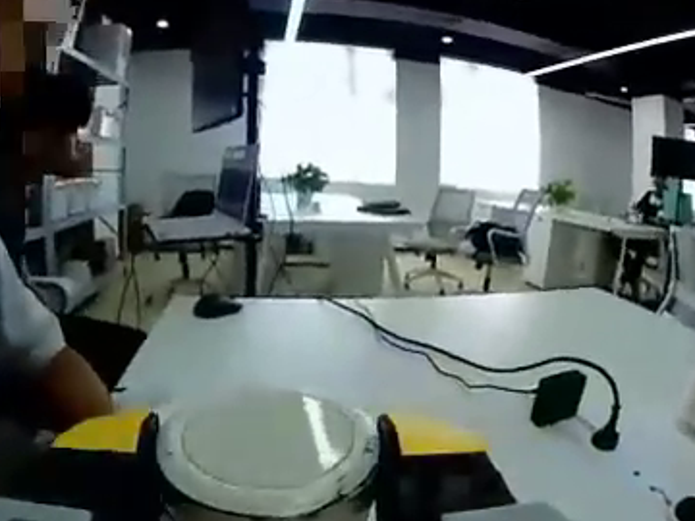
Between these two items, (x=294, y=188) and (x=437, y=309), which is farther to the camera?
(x=294, y=188)

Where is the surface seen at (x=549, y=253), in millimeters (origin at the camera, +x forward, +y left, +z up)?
(3585, -1960, 36)

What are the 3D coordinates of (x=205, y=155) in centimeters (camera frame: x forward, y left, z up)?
(439.9, 161.8, 122.5)

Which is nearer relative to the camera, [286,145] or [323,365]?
[323,365]

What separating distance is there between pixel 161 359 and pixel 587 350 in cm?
76.8

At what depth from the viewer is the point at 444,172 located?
5275 mm

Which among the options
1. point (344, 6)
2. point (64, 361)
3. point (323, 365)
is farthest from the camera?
point (344, 6)

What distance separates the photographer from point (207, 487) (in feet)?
0.251

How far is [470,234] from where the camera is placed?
312.0 centimetres

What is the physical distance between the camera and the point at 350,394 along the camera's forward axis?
1.748 feet

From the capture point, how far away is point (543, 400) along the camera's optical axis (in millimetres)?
455

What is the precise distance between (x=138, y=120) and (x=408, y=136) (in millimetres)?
3406

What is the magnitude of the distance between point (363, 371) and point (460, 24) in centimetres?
470.9

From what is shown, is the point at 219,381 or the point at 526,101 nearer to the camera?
the point at 219,381

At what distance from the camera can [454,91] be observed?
5127 mm

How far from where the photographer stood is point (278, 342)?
0.679 meters

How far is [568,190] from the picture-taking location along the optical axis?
4.109 meters

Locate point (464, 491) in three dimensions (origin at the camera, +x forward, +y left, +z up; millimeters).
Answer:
(75, -27, -49)

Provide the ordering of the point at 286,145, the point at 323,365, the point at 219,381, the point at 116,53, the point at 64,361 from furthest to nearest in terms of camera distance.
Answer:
the point at 286,145 > the point at 116,53 > the point at 323,365 > the point at 219,381 > the point at 64,361

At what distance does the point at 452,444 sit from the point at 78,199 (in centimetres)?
315.2

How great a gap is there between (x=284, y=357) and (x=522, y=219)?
3.045 meters

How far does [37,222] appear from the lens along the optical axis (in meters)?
1.850

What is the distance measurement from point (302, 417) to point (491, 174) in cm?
577.9
